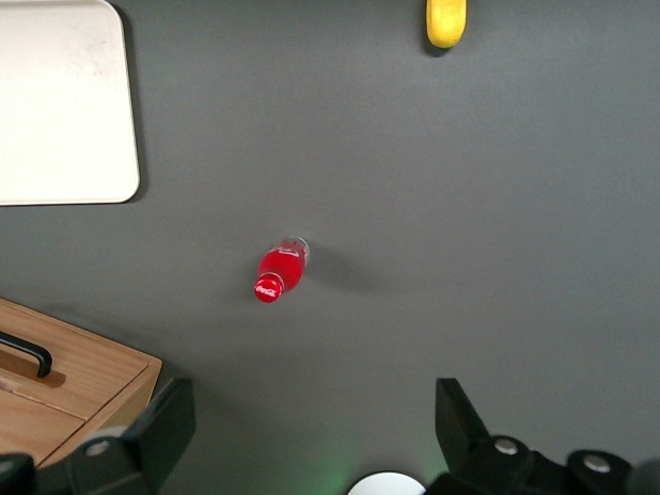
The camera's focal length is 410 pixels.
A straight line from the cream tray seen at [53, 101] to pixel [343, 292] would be 49.1 cm long.
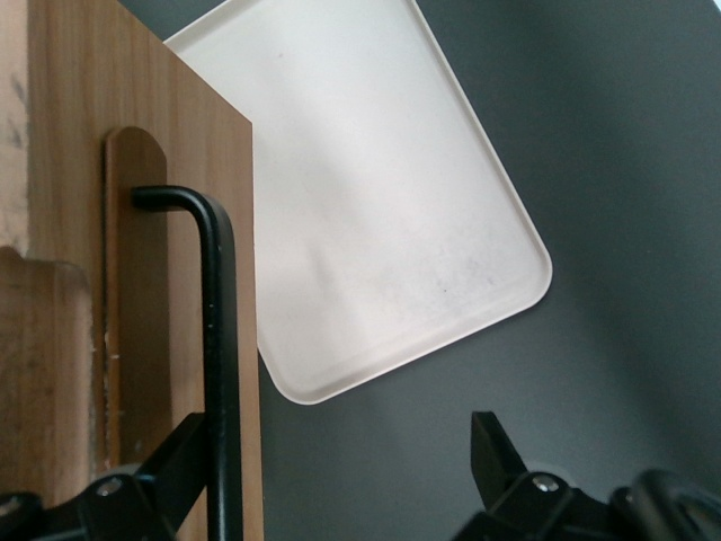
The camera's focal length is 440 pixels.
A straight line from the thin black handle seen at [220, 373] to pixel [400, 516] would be 32.9 cm long.
